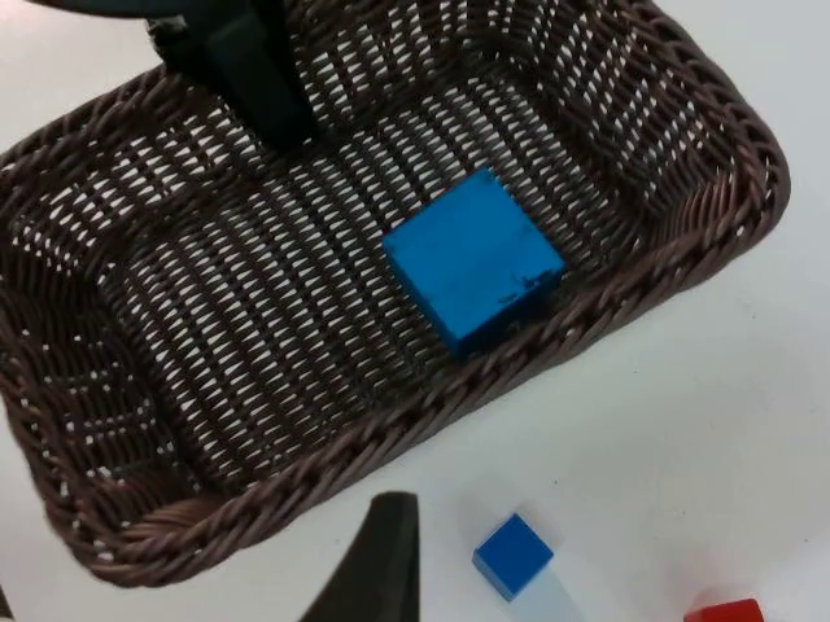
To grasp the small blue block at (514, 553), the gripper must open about 3 centimetres.
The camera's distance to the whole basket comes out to 45 centimetres.
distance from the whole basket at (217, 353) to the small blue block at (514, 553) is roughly 20 centimetres
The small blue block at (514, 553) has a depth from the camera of 39 centimetres.
